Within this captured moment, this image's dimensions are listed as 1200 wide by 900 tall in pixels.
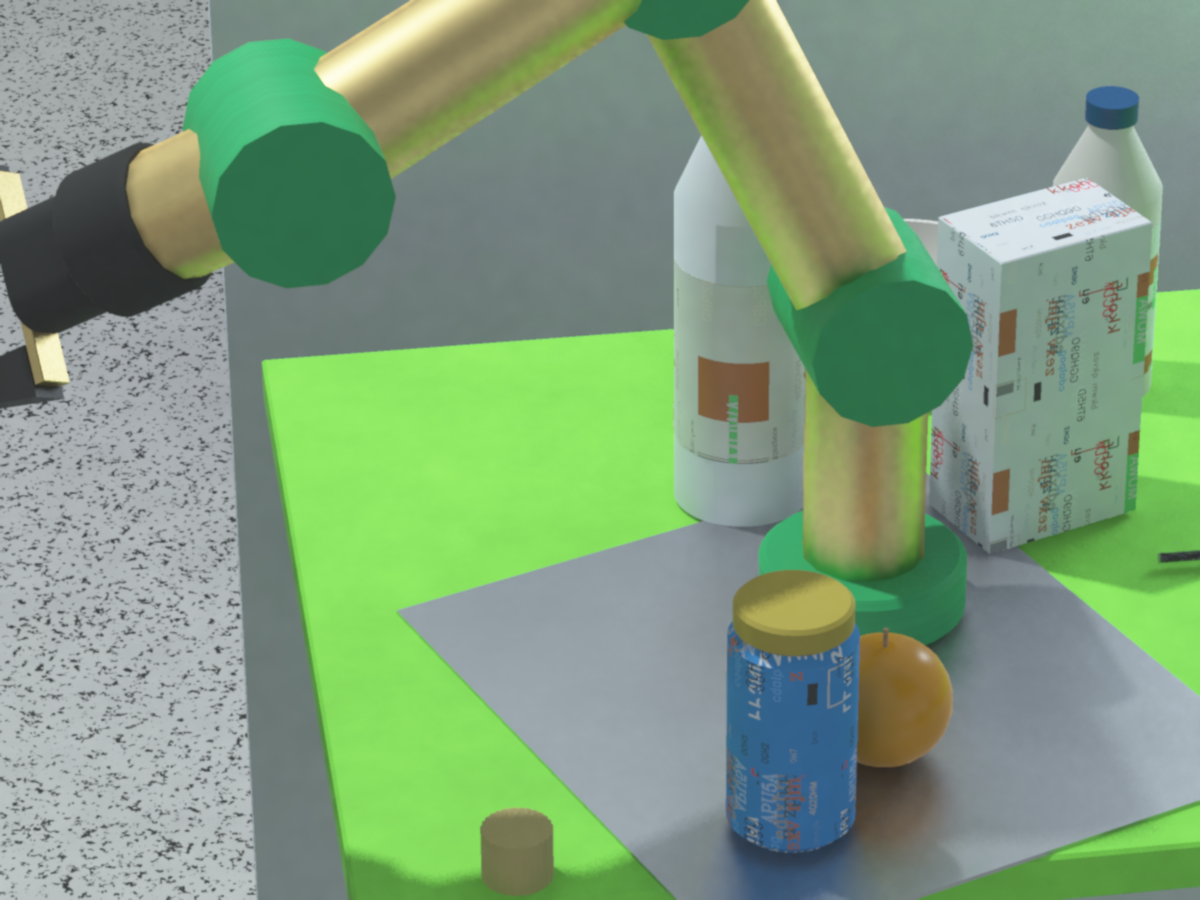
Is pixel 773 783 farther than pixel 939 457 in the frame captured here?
No

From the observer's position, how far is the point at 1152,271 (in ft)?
8.68

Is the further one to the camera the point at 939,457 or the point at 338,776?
the point at 939,457

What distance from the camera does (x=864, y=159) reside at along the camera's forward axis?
9.645 feet

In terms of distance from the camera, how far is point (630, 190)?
2927 millimetres

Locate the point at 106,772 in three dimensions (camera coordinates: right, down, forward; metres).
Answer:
(-0.404, 0.264, 3.787)

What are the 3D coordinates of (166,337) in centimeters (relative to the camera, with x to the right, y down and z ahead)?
(-41.5, -10.8, 443.1)

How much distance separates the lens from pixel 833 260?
2.34 metres

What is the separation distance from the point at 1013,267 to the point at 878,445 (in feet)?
0.42

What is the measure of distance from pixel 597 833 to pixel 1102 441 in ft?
1.34

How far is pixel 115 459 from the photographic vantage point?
4.23 meters

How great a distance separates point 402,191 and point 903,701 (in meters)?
0.71

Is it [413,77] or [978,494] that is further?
[978,494]

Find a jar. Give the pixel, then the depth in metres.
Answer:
(792,711), 2.235 metres

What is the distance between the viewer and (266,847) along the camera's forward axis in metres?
3.13

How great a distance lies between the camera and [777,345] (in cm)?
250.3

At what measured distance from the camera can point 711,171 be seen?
2466 millimetres

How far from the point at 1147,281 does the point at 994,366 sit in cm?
9.9
